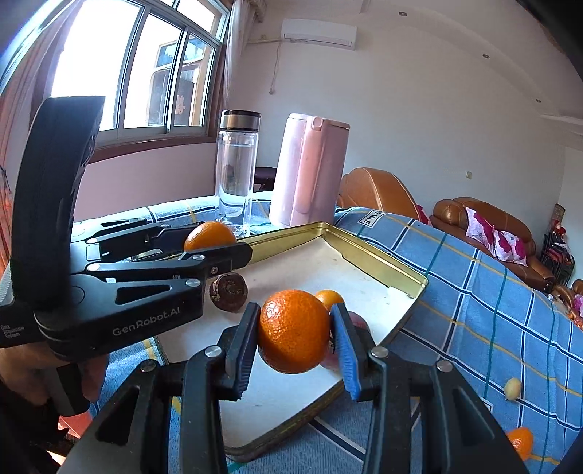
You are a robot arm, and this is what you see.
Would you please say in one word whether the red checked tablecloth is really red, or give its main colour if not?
Blue
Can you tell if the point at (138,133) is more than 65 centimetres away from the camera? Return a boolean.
True
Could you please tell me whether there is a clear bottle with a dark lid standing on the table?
Yes, a clear bottle with a dark lid is standing on the table.
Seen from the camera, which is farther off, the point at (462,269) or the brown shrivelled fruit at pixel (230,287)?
The point at (462,269).
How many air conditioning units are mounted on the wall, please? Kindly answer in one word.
One
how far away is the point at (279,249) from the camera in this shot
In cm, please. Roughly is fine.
32 centimetres.
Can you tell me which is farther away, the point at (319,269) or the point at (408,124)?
The point at (408,124).
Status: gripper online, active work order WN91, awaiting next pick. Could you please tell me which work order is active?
The active work order is WN91.
